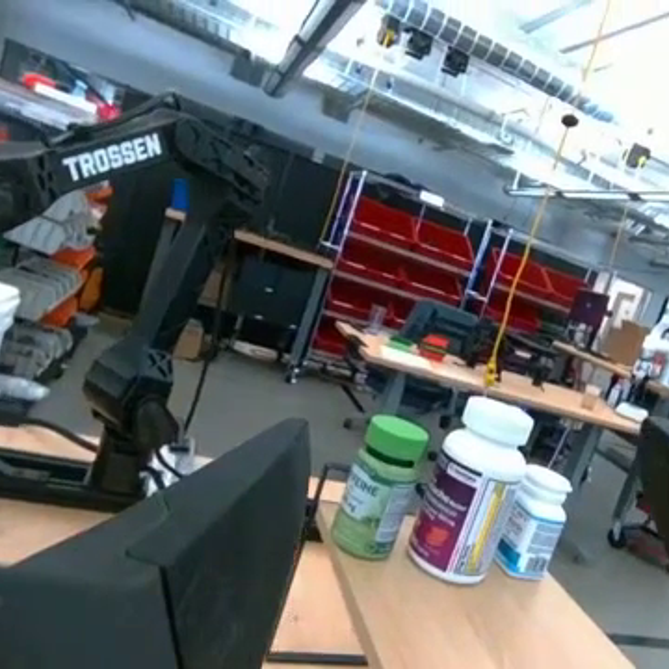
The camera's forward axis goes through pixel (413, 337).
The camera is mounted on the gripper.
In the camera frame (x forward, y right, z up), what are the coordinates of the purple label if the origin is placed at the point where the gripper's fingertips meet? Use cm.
[32.7, 0.7, -12.0]
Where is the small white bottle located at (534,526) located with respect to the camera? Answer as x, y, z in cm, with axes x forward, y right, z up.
[47.6, 9.5, -15.0]
